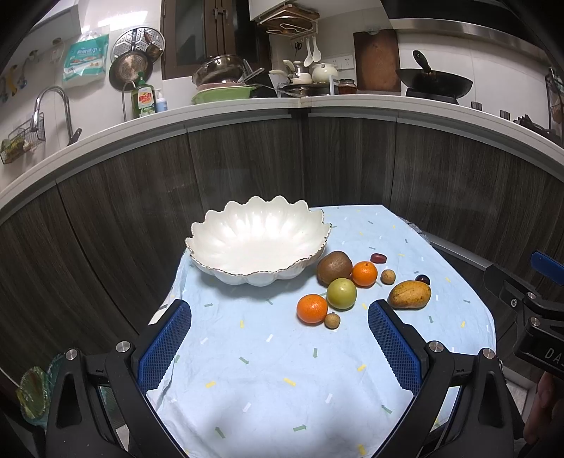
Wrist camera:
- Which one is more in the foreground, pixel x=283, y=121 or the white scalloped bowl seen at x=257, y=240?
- the white scalloped bowl seen at x=257, y=240
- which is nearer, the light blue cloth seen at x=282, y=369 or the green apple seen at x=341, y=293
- the light blue cloth
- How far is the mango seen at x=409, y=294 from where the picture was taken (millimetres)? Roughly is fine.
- 287 mm
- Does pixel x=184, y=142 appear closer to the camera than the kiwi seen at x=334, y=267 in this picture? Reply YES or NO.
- NO
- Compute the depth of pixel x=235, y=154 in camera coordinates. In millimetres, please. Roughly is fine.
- 644 mm
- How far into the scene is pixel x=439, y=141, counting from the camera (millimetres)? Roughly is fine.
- 414 mm
